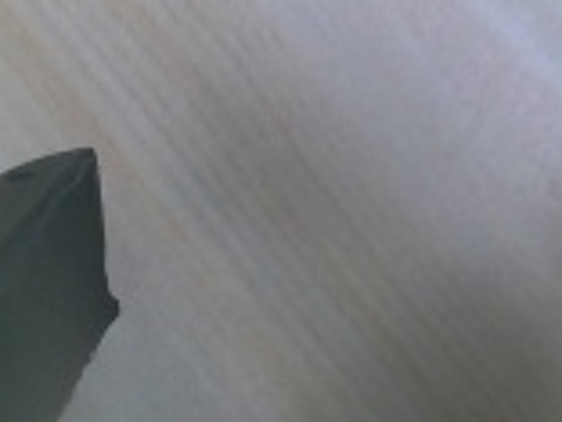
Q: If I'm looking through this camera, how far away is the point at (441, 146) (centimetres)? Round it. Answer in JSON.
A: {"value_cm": 12}
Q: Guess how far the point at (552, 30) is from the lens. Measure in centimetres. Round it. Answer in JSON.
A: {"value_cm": 11}
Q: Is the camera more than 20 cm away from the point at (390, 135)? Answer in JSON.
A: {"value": false}
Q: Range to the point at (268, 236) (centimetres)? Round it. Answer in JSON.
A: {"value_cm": 12}
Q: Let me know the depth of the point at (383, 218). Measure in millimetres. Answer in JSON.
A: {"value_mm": 119}
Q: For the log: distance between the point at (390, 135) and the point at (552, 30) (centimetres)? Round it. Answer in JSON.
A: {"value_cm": 3}
